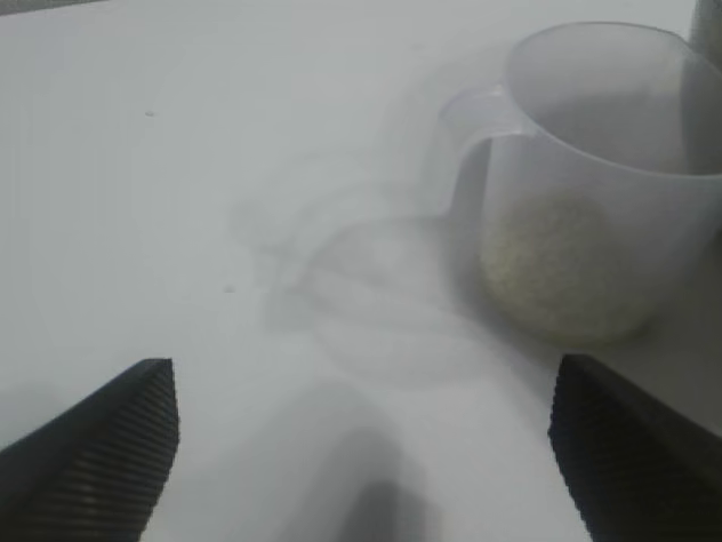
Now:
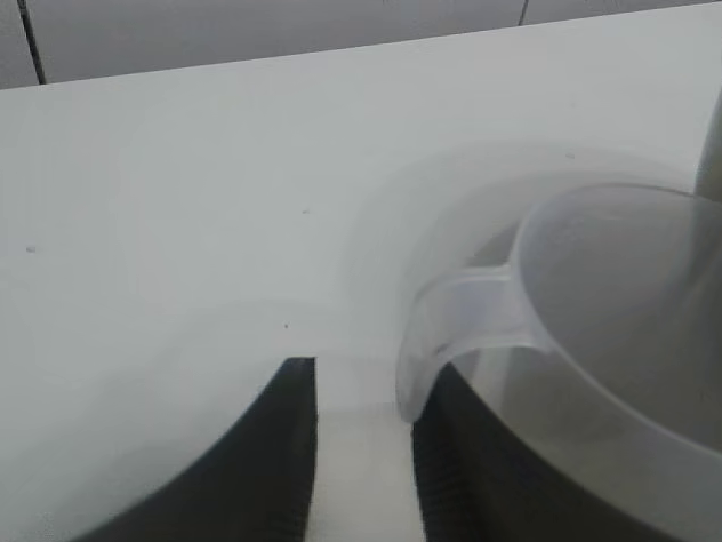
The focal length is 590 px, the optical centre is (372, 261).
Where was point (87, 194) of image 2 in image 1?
[190, 78]
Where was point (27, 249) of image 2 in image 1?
[147, 115]
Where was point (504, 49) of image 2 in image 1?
out of view
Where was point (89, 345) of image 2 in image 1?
[189, 180]
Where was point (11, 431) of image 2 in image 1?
[138, 229]
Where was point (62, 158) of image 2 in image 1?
[172, 50]
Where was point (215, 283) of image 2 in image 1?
[282, 143]
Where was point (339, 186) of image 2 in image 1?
[391, 75]
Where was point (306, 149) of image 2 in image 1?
[366, 44]
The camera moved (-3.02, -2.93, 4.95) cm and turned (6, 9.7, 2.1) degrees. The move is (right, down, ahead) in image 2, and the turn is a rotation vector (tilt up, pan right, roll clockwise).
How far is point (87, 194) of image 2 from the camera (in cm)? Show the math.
Match in image 1: (190, 78)
Lens distortion: small
Corrected for the turn = (190, 78) rotated by (-6, -9.7, -2.1) degrees = (74, 142)
Parallax in y = 142 - 194 = -52 px
Pixels from centre = 142 - 261 = -119 px
Depth = (focal length * move down - pixels from centre * move ahead) / parallax = (590 * (-2.93) - (-119) * 4.95) / (-52) = (-1728.7 - (-589.05)) / (-52) = -1139.65 / (-52) = 21.9 cm
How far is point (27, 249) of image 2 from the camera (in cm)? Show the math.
Match in image 1: (147, 115)
Lens distortion: small
Corrected for the turn = (147, 115) rotated by (-6, -9.7, -2.1) degrees = (25, 180)
Parallax in y = 180 - 249 = -69 px
Pixels from centre = 180 - 261 = -81 px
Depth = (focal length * move down - pixels from centre * move ahead) / parallax = (590 * (-2.93) - (-81) * 4.95) / (-69) = (-1728.7 - (-400.95)) / (-69) = -1327.75 / (-69) = 19.2 cm
